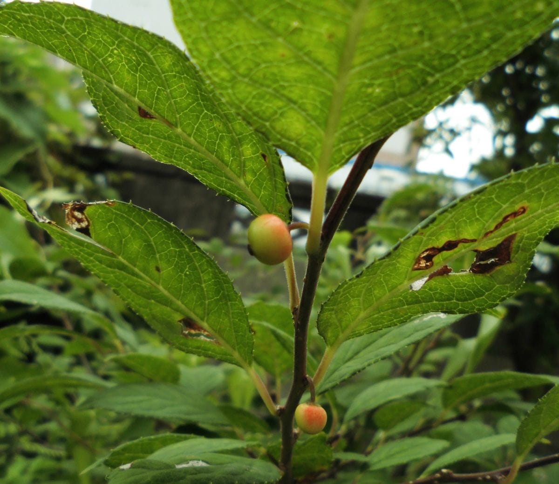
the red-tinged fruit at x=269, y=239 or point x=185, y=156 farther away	Point x=185, y=156
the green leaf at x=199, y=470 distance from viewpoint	16.0 centimetres
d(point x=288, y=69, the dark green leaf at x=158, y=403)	11.7 centimetres
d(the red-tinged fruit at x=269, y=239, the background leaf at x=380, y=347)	6.6 centimetres
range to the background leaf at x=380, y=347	18.9 centimetres
